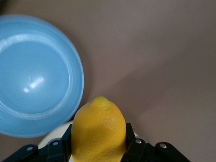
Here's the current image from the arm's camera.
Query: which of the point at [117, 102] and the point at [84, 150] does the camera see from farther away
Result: point at [117, 102]
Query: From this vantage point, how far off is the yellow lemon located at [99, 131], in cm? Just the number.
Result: 11.4
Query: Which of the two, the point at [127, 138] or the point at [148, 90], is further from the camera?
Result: point at [148, 90]
